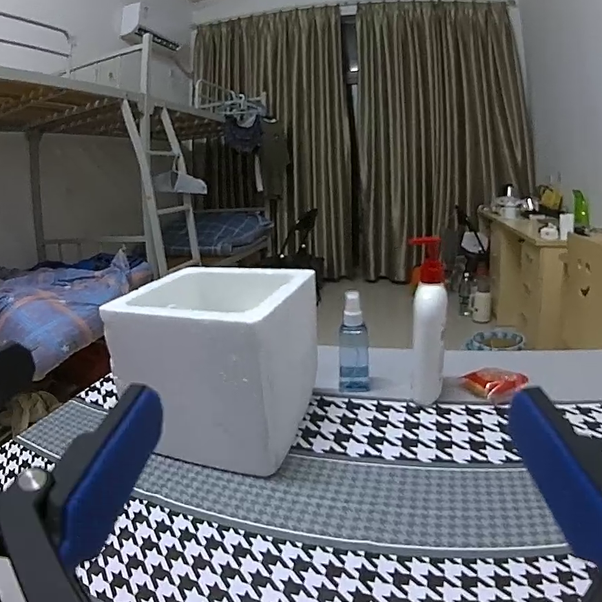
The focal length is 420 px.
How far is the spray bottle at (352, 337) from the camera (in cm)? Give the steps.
Real span ≈ 13.3 cm
Endpoints: (352, 290), (354, 392)
Span in pixels = √((354 − 352)² + (392 − 290)²) = 102 px
Distance = focal length × real span ÷ span in pixels = 420 × 13.3 ÷ 102 = 54.8 cm
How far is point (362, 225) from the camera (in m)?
4.053
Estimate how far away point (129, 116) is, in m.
1.771
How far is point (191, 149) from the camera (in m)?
4.112
